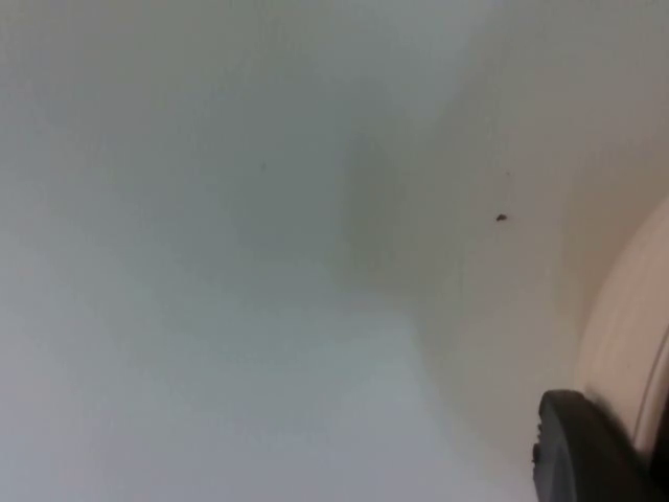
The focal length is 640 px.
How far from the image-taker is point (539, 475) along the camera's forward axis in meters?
0.121

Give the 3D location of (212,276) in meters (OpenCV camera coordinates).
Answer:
(-0.029, 0.003, 0.148)

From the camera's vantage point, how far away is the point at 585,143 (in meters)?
0.149

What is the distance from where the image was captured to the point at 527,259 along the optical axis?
0.156 meters

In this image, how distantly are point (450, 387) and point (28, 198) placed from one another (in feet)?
0.354

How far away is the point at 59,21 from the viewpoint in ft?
0.426

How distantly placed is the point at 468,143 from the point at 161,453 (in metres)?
0.105

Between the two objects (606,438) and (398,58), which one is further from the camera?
(398,58)

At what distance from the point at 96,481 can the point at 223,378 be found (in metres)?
0.041

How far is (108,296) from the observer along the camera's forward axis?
0.147 m

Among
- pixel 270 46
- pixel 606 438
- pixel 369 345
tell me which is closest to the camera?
pixel 606 438

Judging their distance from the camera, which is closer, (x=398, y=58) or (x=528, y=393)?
(x=398, y=58)

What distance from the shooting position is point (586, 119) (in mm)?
148

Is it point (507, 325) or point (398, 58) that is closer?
point (398, 58)

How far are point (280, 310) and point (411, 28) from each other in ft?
0.228

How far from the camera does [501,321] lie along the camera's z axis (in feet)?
0.524

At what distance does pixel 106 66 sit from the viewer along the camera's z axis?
0.133 m

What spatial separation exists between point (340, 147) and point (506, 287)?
0.175 ft

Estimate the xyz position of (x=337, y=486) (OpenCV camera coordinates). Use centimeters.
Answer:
(0.0, 5.8, 16.8)

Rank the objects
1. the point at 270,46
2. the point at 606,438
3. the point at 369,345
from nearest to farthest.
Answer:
the point at 606,438 → the point at 270,46 → the point at 369,345

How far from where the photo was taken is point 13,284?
143 mm

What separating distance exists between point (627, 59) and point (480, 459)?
0.104 m

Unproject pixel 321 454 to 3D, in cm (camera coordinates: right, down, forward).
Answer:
(-0.4, 4.9, 16.4)
